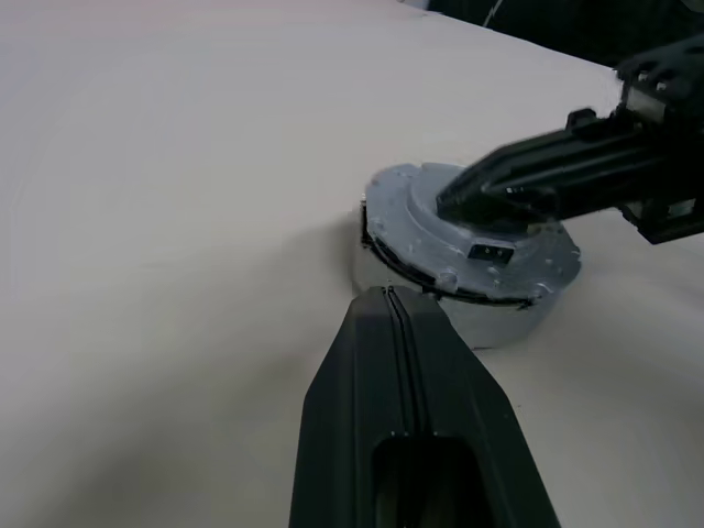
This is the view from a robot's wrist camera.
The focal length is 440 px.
From the look of it, the spot at pixel [497, 307] is 162 mm from the camera.
From the look of it, the lid at pixel [468, 246] is 168 mm from the camera.
From the look of it, the spot at pixel [554, 152] is 163 mm from the camera.
From the look of it, the spot at pixel [416, 394] is 63 mm from the camera.
From the look of it, the spot at pixel [420, 288] is 163 mm from the camera.
From the look of it, the spot at pixel [375, 211] is 181 mm from the camera.
